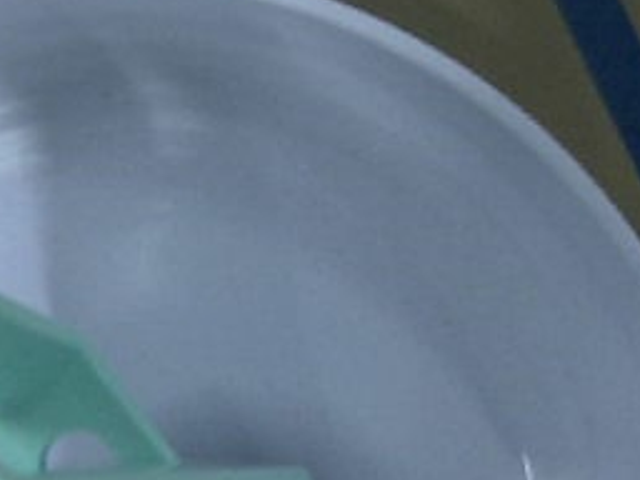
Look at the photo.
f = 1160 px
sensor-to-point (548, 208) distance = 182mm
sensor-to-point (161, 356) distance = 207mm
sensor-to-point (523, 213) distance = 185mm
